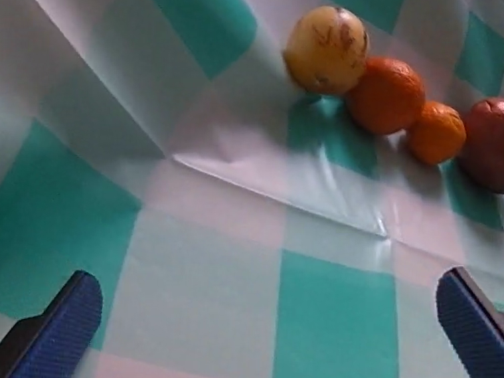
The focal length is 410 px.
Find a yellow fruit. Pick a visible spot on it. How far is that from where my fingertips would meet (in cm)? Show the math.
Where the fingertips would meet: pixel (270, 268), depth ≈ 13.1 cm
Yellow fruit: pixel (325, 54), depth ≈ 19.2 cm
Forward = object depth − fingertip depth = 19.2 − 13.1 = 6.1 cm
Right of the fingertips ≈ 2.7 cm
Down from the fingertips ≈ -8.6 cm
Straight-line distance = √(forward² + right² + down²) = √(6.1² + 2.7² + (-8.6)²) = 10.9 cm
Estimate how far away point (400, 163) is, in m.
0.233
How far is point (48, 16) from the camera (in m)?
0.090
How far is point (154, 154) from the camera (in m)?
0.149
